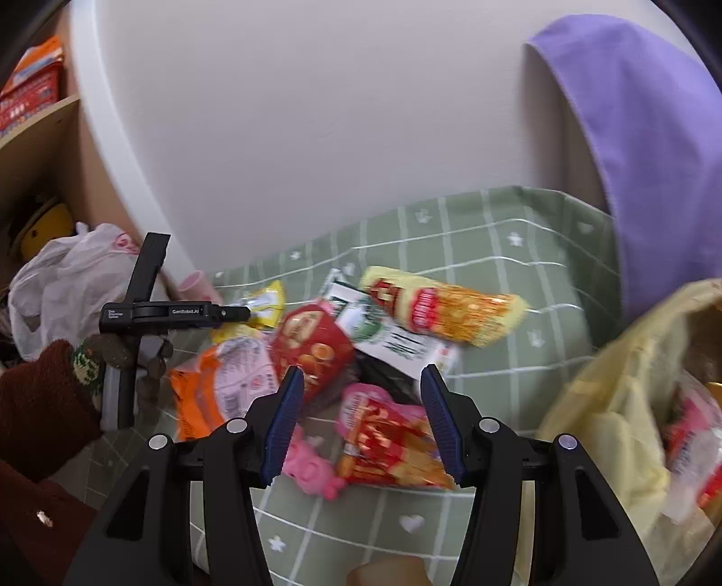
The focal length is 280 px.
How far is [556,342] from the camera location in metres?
0.183

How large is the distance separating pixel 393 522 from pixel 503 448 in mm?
145

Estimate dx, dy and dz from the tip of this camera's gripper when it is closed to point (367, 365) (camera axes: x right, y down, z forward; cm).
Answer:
(0.4, 1.5, 9.6)

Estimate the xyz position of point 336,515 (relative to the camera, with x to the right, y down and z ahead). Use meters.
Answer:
(-0.018, 0.157, 0.162)

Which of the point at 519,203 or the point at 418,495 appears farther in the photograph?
the point at 519,203

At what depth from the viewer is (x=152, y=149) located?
305mm

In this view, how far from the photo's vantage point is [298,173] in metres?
0.309

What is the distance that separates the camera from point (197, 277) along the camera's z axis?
367 mm

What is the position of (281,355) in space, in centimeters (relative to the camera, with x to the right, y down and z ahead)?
(-6.7, 4.5, 22.8)

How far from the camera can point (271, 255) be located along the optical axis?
1.353ft

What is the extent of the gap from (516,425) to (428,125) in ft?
0.936

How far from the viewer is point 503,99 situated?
193mm

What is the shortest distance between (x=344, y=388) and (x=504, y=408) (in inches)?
5.22

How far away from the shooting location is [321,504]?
0.171m

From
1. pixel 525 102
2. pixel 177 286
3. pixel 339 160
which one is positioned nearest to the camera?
pixel 525 102

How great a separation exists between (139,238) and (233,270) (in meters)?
0.195

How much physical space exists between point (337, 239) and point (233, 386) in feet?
0.704

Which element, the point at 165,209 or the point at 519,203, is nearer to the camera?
the point at 519,203

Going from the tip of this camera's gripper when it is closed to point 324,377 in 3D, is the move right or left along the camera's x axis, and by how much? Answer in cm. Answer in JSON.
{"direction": "left", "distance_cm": 3.1}

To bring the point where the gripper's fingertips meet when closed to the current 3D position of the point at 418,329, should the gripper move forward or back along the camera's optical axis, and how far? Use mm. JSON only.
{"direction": "forward", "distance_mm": 83}

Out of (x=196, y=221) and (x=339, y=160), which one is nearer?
(x=339, y=160)

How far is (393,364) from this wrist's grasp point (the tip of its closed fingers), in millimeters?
92

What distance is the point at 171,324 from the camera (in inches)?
8.68

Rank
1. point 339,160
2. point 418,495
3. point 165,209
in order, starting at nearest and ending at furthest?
point 418,495
point 339,160
point 165,209

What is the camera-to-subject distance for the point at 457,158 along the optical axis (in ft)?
0.832

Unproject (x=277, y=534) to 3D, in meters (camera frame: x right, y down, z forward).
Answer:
(-0.065, 0.181, 0.154)

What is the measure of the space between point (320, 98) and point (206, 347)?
1.132ft
